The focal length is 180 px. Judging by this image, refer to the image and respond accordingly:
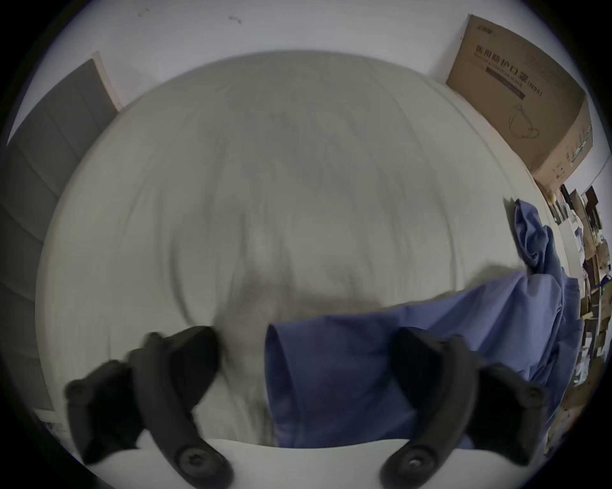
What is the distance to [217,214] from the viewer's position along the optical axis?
0.107 m

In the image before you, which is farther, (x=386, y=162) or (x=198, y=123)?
(x=198, y=123)

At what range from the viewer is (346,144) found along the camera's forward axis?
13.7 centimetres

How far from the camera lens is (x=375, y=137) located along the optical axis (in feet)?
0.474

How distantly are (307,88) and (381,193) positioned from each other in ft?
0.681

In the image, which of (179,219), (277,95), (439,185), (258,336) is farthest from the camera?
(277,95)

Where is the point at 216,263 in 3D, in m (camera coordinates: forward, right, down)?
(0.095, -0.051, 0.010)

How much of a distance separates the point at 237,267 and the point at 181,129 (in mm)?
198

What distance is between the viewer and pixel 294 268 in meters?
0.095

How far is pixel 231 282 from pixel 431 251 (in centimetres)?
12.4

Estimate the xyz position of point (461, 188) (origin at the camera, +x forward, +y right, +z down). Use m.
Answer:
(0.128, 0.150, -0.055)

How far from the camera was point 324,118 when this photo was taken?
154 millimetres

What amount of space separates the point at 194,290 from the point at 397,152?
0.622 feet

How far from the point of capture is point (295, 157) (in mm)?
128

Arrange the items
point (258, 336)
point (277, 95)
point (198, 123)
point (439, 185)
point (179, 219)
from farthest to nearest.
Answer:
point (277, 95)
point (198, 123)
point (439, 185)
point (179, 219)
point (258, 336)

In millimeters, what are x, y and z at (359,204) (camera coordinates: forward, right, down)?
(112, 34, -26)

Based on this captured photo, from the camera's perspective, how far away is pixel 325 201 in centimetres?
11.2

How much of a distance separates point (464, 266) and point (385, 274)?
6.9 cm

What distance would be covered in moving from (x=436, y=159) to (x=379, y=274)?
5.84 inches

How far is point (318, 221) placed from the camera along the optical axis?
4.18 inches

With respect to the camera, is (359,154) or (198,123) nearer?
(359,154)

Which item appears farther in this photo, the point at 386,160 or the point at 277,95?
the point at 277,95

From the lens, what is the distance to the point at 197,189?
0.378 ft
